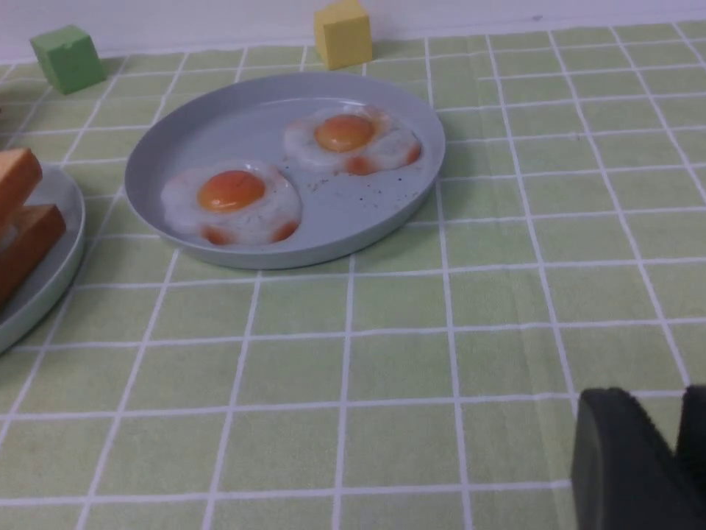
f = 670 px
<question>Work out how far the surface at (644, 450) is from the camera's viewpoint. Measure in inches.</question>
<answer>About 3.4 inches from the camera.</answer>
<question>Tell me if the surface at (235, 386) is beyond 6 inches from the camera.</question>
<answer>yes</answer>
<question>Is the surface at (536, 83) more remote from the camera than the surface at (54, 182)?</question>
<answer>yes</answer>
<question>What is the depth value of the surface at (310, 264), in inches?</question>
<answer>Roughly 13.5 inches.</answer>
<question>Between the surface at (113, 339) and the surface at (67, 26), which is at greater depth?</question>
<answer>That's the surface at (67, 26).</answer>
